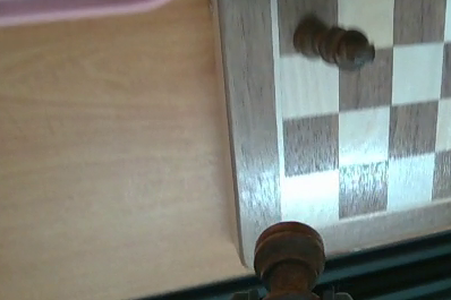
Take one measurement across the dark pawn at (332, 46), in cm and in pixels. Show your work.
Real size ≈ 1.3 cm
Opposite edges: (328, 61), (339, 28)
Size in pixels = √((339 − 328)² + (61 − 28)²) = 35 px
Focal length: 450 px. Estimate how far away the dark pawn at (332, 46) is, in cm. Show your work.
Depth = focal length × real size / size in pixels = 450 × 1.3 / 35 = 16.7 cm
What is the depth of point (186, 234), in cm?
24.8
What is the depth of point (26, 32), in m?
0.19
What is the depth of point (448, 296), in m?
0.34
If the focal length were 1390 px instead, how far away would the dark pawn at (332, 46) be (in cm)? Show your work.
Depth = focal length × real size / size in pixels = 1390 × 1.3 / 35 = 51.6 cm
